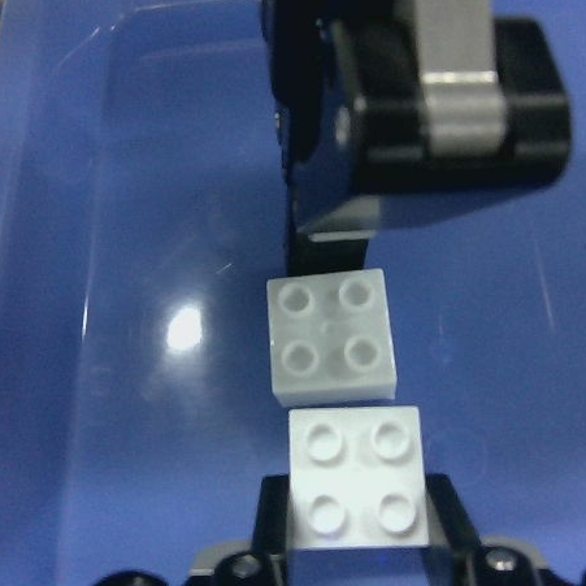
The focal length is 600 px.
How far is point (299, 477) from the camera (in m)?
0.143
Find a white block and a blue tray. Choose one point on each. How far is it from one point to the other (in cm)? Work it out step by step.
White block: at (357, 486), depth ≈ 14.2 cm
Blue tray: at (98, 443), depth ≈ 17.3 cm
Offset in the image plane ≈ 7.2 cm
Depth offset = 17.3 - 14.2 = 3.1 cm
Straight-line distance = √(offset in the image plane² + depth offset²) = √(7.2² + 3.1²) = 7.8 cm
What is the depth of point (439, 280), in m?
0.182
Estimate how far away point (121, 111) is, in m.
0.216
